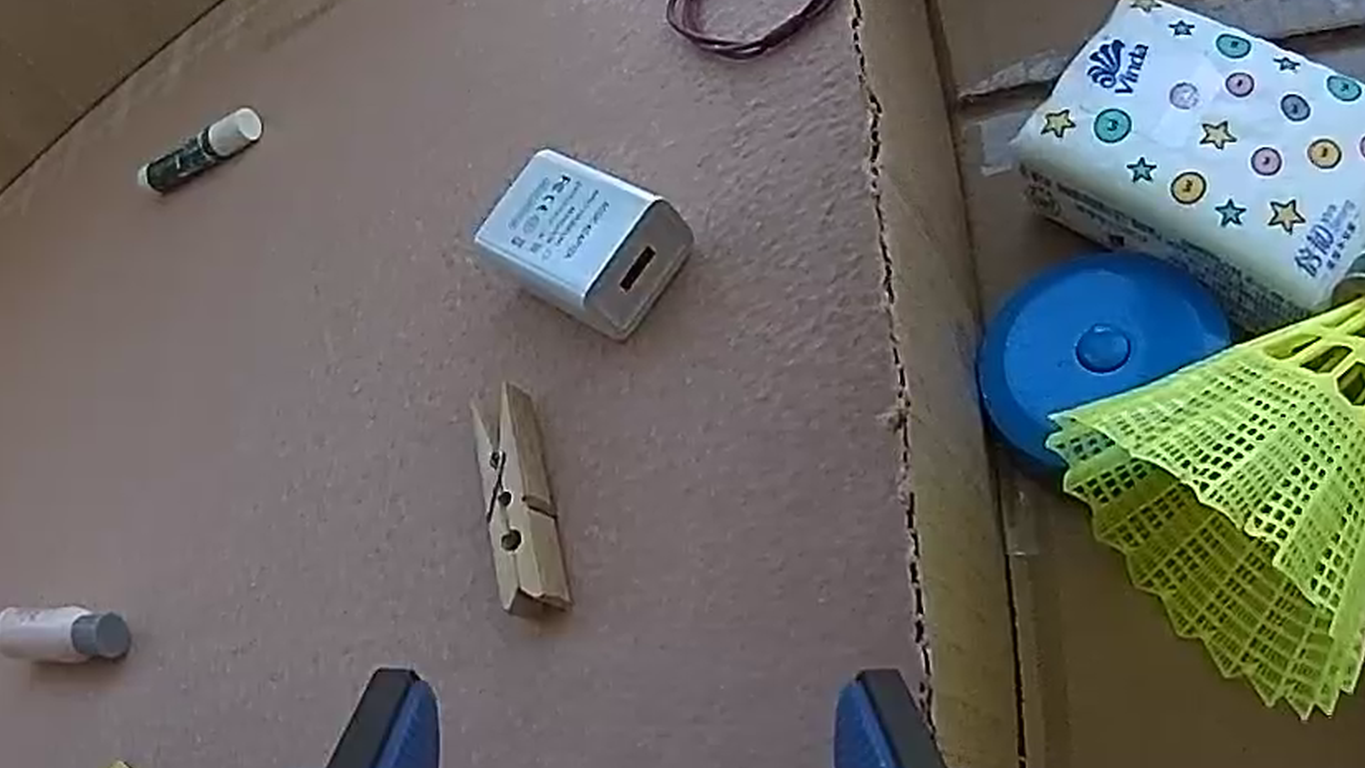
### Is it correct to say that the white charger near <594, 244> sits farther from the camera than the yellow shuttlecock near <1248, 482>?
yes

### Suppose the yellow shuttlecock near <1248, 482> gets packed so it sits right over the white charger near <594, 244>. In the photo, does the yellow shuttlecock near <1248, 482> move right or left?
left

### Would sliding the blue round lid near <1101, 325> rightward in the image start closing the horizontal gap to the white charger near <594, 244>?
no

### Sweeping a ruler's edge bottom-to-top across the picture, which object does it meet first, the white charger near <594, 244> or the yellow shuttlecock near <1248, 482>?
the yellow shuttlecock

